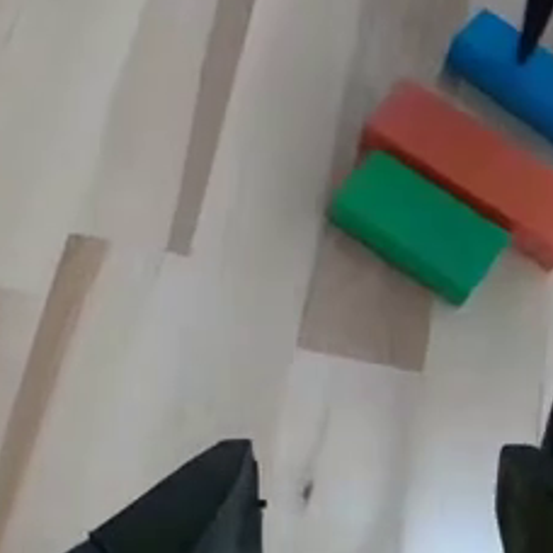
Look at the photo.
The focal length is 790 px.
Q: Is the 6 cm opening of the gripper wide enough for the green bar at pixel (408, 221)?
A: Yes.
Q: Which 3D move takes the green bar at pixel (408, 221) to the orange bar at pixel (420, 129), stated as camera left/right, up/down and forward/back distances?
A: Right by 0.7 cm / up by 3.7 cm / forward by 1.4 cm.
